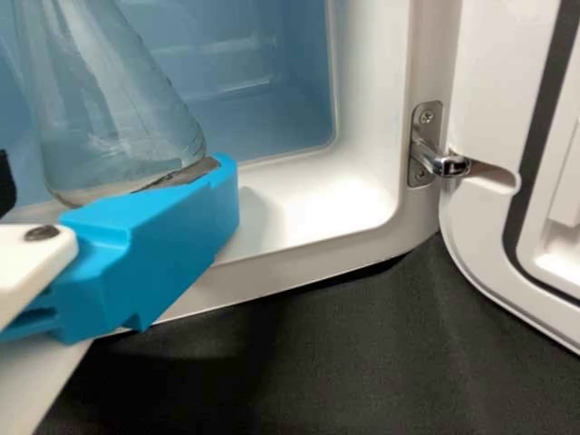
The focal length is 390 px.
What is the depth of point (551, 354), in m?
0.139
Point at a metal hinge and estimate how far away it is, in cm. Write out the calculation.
Pixel: (430, 163)
Edge pixels: (423, 104), (440, 177)
Span in pixels = √((440 - 423)² + (177 - 104)²) = 75 px
Actual span ≈ 2.8 cm
Depth = focal length × actual span / span in pixels = 390 × 2.8 / 75 = 14.6 cm
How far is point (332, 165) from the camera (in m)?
0.217
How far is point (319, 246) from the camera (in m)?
0.172
